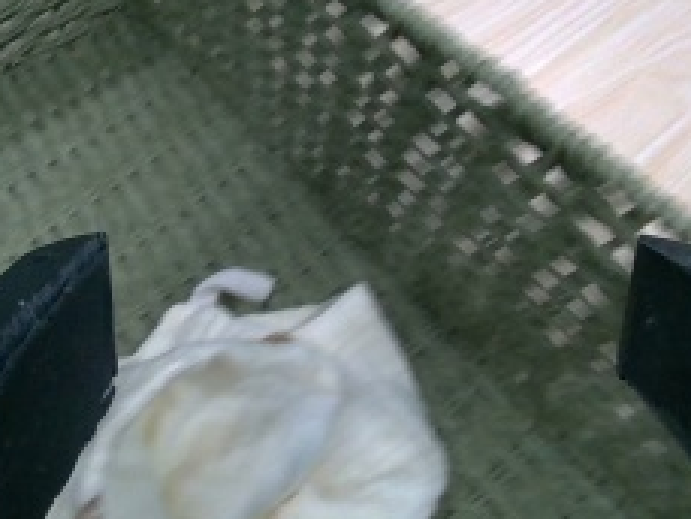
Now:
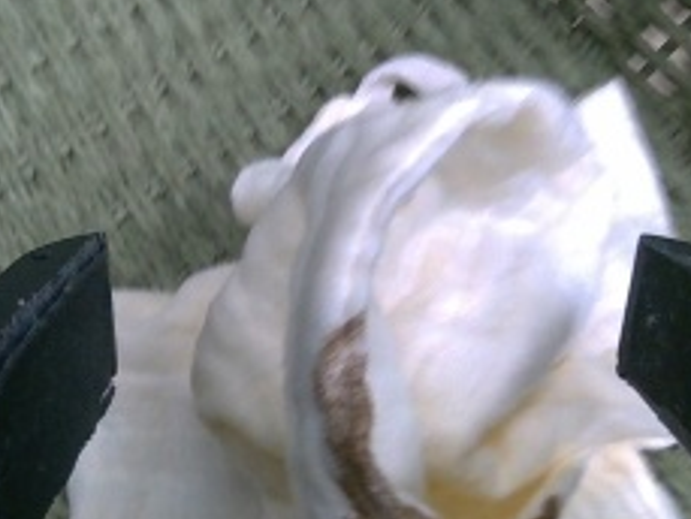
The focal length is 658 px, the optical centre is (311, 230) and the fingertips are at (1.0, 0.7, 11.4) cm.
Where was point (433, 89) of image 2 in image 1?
[244, 293]
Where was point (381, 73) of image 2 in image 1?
[206, 284]
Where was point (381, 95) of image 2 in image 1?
[207, 299]
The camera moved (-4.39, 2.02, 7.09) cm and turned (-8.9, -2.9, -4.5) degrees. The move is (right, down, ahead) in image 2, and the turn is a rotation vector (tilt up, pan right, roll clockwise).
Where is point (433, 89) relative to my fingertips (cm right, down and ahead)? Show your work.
Match in image 1: (244, 293)
Lens distortion: small
Without the rotation = (244, 293) rotated by (8.9, 2.9, 4.5) degrees = (277, 186)
Disparity in x = 277 - 433 = -156 px
Pixels from centre = 277 - 311 = -34 px
Depth = (focal length × move right - pixels from centre × move ahead) / disparity = (658 × (-4.39) - (-34) × 7.09) / (-156) = (-2888.62 - (-241.06)) / (-156) = -2647.56 / (-156) = 17.0 cm
Right of the camera = (x - centre x) × depth / focal length = (433 - 311) × 17.0 / 658 = 3.2 cm
Down from the camera = (y - centre y) × depth / focal length = (89 - 230) × 17.0 / 658 = -3.6 cm
From the fingertips = (right, down, depth) - fingertips = (3.2, -3.6, 17.0) - (1.0, 0.7, 11.4) = (2.2, -4.3, 5.6) cm
Between the fingers? no
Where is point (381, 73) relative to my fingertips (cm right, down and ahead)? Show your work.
Match in image 1: (206, 284)
Lens distortion: small
Without the rotation = (206, 284) rotated by (8.9, 2.9, 4.5) degrees = (240, 175)
Disparity in x = 240 - 381 = -141 px
Pixels from centre = 240 - 311 = -71 px
Depth = (focal length × move right - pixels from centre × move ahead) / disparity = (658 × (-4.39) - (-71) × 7.09) / (-141) = (-2888.62 - (-503.39)) / (-141) = -2385.23 / (-141) = 16.9 cm
Right of the camera = (x - centre x) × depth / focal length = (381 - 311) × 16.9 / 658 = 1.8 cm
Down from the camera = (y - centre y) × depth / focal length = (73 - 230) × 16.9 / 658 = -4.0 cm
From the fingertips = (right, down, depth) - fingertips = (1.8, -4.0, 16.9) - (1.0, 0.7, 11.4) = (0.8, -4.7, 5.5) cm
Between the fingers? no
